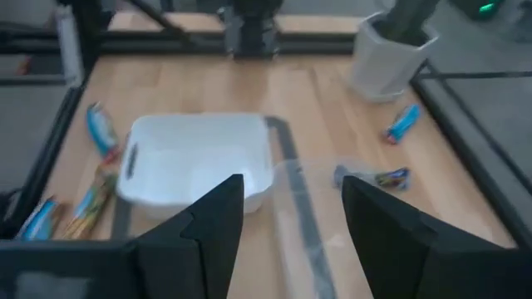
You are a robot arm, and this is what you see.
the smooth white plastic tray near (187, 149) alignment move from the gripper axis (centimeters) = left 14.4 / down 10.6
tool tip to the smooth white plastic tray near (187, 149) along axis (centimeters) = 33.6
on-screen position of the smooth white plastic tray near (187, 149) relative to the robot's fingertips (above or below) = above
